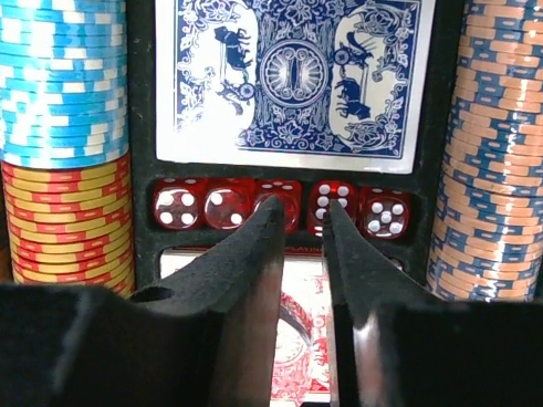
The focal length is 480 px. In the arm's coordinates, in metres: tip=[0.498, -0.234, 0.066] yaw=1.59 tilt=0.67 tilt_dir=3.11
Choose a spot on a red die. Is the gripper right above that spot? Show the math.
Red die: at (179, 191)
Going straight down, the gripper lands at: (304, 182)
Gap right in the image ~ -0.044 m
Gap up in the image ~ -0.002 m
Image right, in the arm's axes = (cos(yaw), sin(yaw)) = (cos(1.59), sin(1.59)) = (-0.019, 1.000)
Image up, in the arm's axes = (-sin(yaw), cos(yaw)) = (-1.000, -0.019)
Move = gap right * image right + gap up * image up = -0.044 * (-0.019, 1.000) + (-0.002) * (-1.000, -0.019) = (0.003, -0.044) m
Goal = tip + move = (0.498, -0.234) + (0.003, -0.044) = (0.501, -0.278) m
Length of the move = sqrt(0.003**2 + (-0.044)**2) = 0.044 m
Lined up (within 0.02 m)? 0.044 >= 0.02, so no
